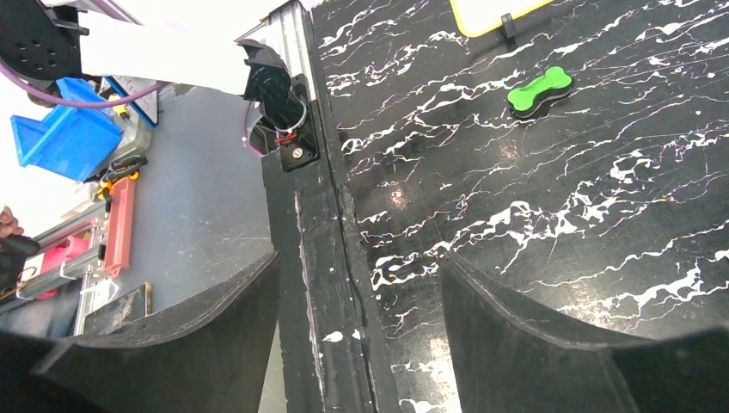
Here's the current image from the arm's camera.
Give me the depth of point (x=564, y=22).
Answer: 50.9 cm
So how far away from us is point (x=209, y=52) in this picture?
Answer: 49.0 cm
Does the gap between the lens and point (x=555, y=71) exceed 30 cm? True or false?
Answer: True
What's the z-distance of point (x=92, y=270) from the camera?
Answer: 75.3 cm
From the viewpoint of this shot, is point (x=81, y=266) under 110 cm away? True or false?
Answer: True
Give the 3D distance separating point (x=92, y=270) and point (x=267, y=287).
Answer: 82.5 cm
